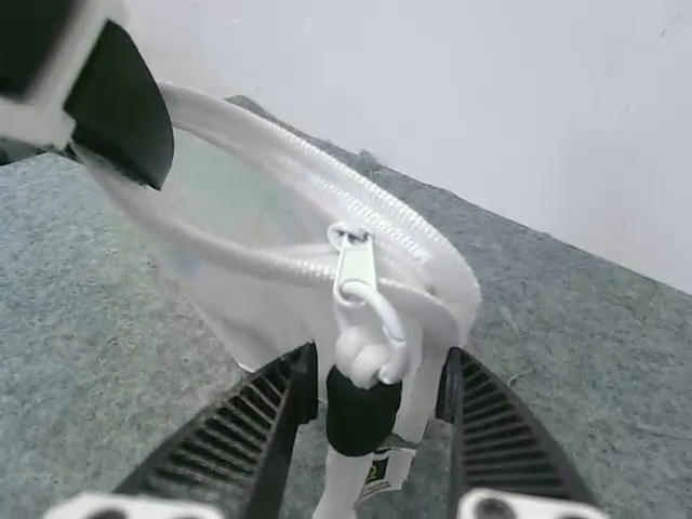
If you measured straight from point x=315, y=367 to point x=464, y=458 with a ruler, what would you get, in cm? Roughly 5.1cm in a straight line.
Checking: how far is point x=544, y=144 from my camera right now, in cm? Somewhere near 41.1cm.
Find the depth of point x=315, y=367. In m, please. Roughly 0.128m.
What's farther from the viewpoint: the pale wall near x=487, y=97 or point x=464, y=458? The pale wall near x=487, y=97, by depth.
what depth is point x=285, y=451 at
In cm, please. Estimated at 10.8cm.
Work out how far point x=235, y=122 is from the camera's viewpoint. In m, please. I'd say 0.147m.
